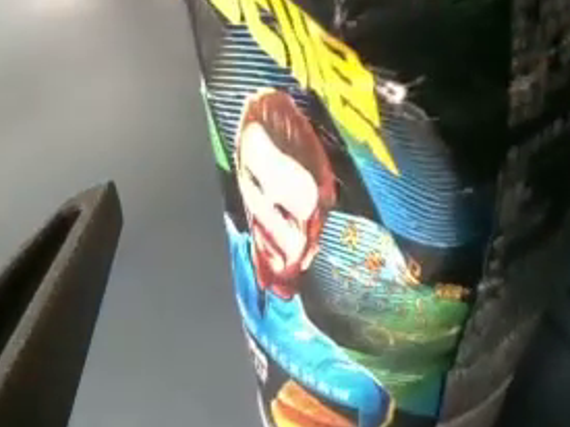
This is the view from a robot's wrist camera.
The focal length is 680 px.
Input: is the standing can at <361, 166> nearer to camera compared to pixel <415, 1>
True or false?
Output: False
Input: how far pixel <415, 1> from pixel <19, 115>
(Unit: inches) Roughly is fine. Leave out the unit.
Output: 11
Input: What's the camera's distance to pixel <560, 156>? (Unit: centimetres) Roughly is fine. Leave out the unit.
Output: 8
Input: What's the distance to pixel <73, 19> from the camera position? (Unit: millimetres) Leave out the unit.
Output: 363
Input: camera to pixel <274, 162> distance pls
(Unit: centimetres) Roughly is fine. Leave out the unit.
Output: 10
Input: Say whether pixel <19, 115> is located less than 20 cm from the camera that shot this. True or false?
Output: False
